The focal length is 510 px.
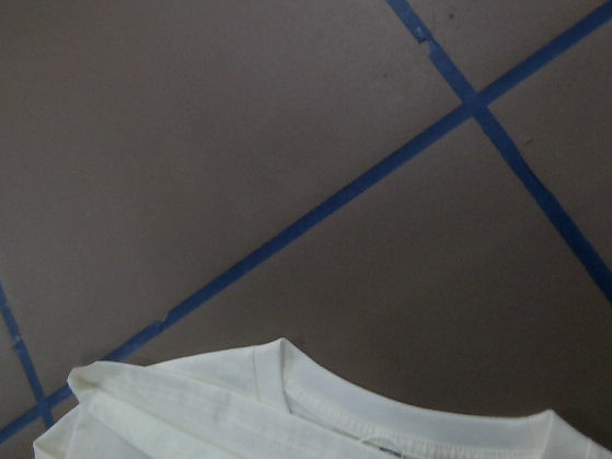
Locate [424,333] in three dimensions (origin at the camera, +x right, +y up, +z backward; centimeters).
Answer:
(7.3, -6.4, -31.4)

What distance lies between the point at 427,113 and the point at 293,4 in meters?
0.13

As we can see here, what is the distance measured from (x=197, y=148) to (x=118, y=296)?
0.427ft

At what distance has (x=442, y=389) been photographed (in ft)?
1.01

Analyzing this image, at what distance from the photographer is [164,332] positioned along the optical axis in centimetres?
37.7

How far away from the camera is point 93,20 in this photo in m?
0.43

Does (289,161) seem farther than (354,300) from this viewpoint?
Yes

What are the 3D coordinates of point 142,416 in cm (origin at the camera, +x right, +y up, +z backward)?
(-11.9, -13.6, -37.2)

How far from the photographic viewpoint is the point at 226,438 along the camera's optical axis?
0.35m

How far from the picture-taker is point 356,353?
327mm

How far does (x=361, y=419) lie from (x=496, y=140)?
19.2 centimetres

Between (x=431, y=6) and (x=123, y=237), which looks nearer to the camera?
(x=431, y=6)

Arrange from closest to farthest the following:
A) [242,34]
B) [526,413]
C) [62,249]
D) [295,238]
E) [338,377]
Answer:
[526,413] → [338,377] → [295,238] → [242,34] → [62,249]

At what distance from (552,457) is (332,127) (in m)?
0.24

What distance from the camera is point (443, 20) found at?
0.33 m

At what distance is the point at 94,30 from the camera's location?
1.405 ft

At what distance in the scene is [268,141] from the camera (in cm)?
36.3

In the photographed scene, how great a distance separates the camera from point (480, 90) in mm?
315

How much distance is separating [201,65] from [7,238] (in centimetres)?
23.0

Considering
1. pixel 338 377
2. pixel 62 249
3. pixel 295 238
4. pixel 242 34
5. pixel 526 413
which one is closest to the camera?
pixel 526 413

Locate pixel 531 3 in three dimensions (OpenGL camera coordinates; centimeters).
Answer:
(13.9, 13.9, -30.9)

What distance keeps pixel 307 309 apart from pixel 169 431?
135mm
